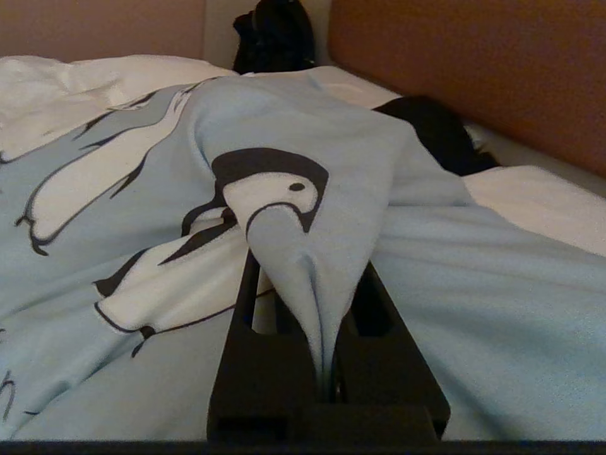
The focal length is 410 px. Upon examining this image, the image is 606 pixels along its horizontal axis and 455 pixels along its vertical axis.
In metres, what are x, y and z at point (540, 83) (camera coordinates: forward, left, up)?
(0.886, -0.492, 0.299)

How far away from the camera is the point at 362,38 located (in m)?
1.393

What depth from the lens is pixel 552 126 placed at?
0.880 m

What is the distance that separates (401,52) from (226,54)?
101.1 cm

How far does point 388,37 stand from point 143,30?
1146 mm

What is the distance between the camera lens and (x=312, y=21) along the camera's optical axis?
5.479 feet

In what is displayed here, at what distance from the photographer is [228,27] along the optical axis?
6.131 ft

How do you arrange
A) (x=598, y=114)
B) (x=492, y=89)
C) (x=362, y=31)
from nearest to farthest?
1. (x=598, y=114)
2. (x=492, y=89)
3. (x=362, y=31)

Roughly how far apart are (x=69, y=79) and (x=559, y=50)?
3.406 feet

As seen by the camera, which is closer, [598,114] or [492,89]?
[598,114]

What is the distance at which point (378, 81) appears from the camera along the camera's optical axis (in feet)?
4.438

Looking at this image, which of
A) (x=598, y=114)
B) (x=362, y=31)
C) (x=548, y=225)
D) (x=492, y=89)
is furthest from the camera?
(x=362, y=31)

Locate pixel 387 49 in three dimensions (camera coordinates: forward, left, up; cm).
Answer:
(129.2, -26.1, 55.2)

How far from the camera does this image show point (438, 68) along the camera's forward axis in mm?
1123

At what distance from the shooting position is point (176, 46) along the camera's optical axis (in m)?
1.894

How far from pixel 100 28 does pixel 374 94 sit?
1.262 m

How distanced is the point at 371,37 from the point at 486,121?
0.541 meters

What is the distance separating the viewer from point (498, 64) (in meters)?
0.961

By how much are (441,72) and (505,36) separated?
199 mm

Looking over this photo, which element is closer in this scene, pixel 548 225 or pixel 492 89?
pixel 548 225

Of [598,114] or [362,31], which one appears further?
[362,31]

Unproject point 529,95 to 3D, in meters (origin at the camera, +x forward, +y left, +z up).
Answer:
(0.910, -0.484, 0.282)

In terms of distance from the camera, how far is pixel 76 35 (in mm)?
1656
